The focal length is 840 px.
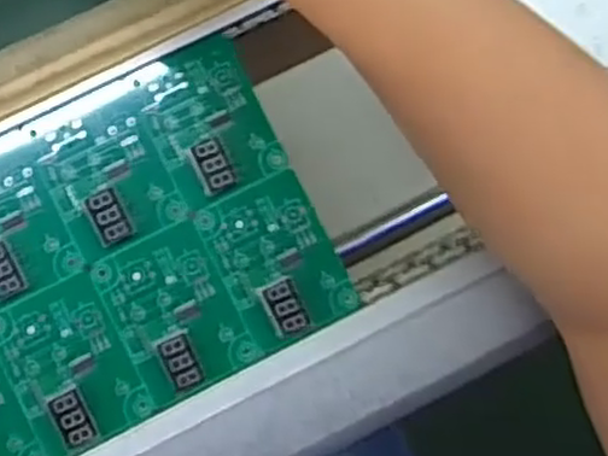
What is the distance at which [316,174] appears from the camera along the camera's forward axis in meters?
0.531

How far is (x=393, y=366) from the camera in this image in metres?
0.387

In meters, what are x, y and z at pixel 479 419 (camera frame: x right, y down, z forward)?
(0.111, 0.127, 0.624)

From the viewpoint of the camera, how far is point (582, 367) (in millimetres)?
369

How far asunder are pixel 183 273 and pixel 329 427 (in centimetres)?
8.9

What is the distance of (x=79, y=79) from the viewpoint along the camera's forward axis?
36.0 cm

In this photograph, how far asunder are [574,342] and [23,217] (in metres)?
0.229

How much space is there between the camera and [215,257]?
380mm

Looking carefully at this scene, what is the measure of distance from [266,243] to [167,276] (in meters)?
0.047

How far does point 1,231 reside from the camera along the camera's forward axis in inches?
13.87

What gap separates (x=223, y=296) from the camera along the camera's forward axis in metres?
0.381

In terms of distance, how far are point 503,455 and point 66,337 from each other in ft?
1.187

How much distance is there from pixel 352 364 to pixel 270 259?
0.185 feet

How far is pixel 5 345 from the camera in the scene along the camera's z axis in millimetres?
353

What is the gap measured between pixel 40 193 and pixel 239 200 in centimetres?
9.0

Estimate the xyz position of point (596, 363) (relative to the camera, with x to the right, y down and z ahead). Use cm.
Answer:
(10.5, 4.9, 35.5)

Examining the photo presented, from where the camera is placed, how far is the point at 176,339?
36.5 centimetres

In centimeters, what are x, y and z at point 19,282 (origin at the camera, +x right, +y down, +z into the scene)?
(-12.1, 2.4, 34.7)
